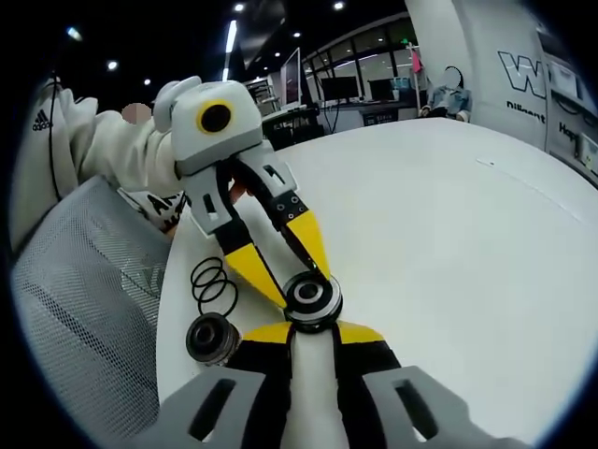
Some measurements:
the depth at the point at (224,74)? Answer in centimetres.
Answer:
330 cm, roughly.
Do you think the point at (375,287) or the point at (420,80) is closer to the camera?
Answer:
Should be the point at (375,287).
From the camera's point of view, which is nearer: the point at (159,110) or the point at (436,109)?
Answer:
I'd say the point at (159,110).
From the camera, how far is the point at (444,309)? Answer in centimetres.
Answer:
Its depth is about 11 cm.
